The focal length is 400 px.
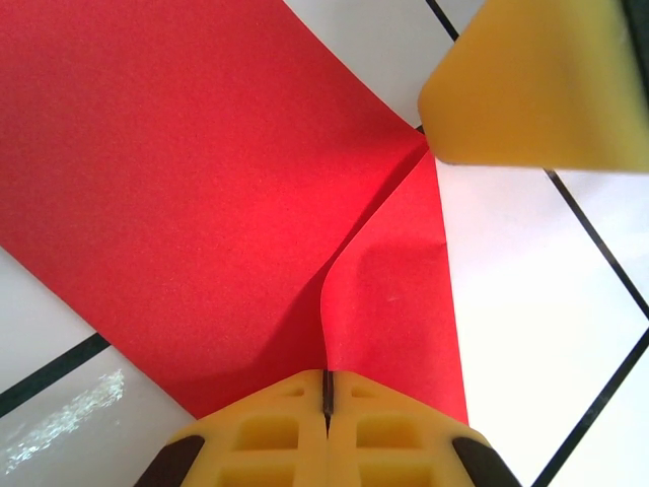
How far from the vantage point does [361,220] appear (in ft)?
0.36

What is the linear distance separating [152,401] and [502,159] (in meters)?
0.09

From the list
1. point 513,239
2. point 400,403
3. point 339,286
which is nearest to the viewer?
point 400,403

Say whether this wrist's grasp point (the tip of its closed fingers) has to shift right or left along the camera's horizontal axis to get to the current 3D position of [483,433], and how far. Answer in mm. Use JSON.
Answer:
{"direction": "right", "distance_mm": 42}

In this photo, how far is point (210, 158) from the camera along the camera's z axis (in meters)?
0.10

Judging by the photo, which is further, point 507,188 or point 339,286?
point 507,188

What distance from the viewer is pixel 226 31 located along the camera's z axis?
0.358 feet

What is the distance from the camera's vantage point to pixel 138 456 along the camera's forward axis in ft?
0.27

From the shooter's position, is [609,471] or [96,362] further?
[609,471]

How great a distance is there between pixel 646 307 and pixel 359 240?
110 mm

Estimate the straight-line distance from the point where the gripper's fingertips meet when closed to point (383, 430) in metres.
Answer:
0.02

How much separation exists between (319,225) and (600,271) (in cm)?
10.1

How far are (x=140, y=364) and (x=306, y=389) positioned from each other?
0.04 meters

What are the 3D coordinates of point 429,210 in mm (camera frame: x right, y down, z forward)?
(31, -10, 115)

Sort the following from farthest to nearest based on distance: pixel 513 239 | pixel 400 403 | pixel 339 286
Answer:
pixel 513 239
pixel 339 286
pixel 400 403

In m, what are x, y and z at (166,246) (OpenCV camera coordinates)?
(-0.036, 0.000, 0.093)

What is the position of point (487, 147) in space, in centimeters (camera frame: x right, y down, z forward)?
(2.9, -1.7, 6.9)

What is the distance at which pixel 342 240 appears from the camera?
106 millimetres

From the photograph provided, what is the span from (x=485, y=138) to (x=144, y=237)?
0.244 feet

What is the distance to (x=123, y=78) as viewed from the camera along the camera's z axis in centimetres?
9.8

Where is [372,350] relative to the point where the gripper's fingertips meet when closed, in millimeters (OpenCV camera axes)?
(11, -8, 6)

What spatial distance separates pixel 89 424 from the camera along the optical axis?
0.08 meters

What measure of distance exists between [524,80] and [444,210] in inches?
2.50

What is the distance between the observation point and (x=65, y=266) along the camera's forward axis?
8.6 cm

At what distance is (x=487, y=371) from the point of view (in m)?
0.11

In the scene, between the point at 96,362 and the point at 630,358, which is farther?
the point at 630,358

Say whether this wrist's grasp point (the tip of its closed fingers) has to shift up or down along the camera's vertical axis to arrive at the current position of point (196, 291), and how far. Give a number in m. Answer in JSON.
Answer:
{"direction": "up", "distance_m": 0.024}
